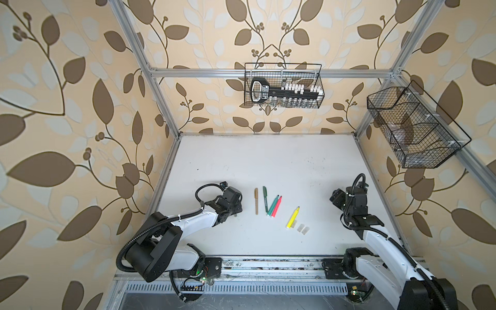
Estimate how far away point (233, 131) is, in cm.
124.7
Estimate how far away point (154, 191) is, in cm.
102.8
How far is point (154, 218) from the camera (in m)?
0.468
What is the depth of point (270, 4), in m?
0.737
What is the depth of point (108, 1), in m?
0.710
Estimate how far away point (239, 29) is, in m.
0.804
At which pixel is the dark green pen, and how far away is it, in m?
(264, 191), 0.966 m
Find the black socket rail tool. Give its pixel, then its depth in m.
(261, 91), 0.852 m
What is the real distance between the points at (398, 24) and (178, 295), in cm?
136.5
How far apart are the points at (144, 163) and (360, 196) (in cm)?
95.1
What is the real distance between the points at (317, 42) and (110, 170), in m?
0.997
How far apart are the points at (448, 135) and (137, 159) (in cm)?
121.5
